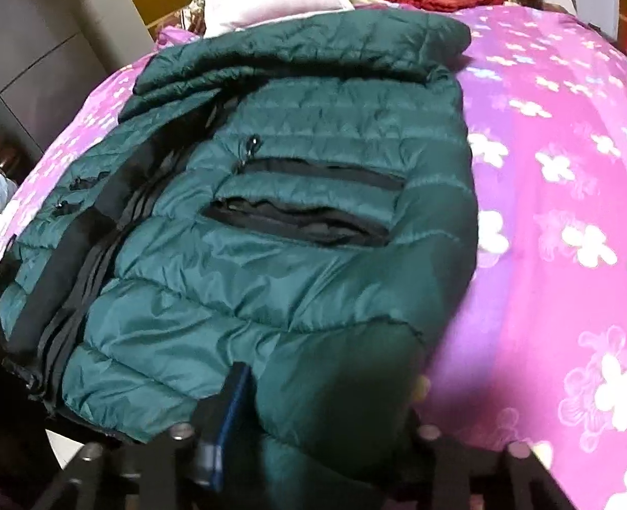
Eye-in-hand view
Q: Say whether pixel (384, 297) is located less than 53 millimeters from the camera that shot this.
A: No
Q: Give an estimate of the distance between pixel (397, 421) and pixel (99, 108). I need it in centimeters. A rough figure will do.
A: About 94 centimeters, straight-line.
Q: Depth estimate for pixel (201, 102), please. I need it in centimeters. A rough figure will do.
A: 31 centimeters or so.
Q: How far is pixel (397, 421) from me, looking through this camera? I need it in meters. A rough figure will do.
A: Approximately 0.08 meters.
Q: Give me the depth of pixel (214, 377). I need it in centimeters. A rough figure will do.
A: Approximately 11 centimeters.
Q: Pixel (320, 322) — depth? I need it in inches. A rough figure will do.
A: 5 inches, roughly.
